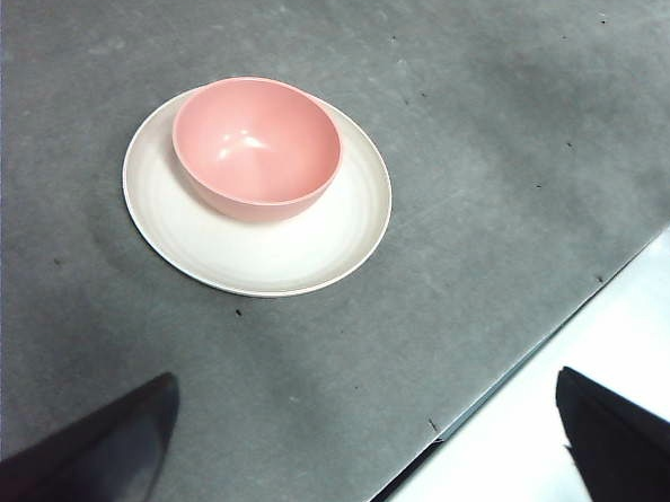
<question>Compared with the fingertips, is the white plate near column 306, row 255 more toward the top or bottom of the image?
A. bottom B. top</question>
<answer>B. top</answer>
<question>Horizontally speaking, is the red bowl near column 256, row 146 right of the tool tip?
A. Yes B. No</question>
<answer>B. No</answer>
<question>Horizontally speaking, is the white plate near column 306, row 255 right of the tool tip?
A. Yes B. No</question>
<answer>B. No</answer>
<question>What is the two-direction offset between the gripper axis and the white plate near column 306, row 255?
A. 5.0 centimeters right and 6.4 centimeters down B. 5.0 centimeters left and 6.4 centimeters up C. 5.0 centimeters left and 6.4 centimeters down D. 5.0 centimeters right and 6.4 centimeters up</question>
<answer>C. 5.0 centimeters left and 6.4 centimeters down</answer>
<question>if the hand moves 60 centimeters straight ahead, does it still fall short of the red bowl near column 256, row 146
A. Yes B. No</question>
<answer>B. No</answer>
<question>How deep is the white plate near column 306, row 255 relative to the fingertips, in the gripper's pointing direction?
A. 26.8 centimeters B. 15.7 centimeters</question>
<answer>A. 26.8 centimeters</answer>
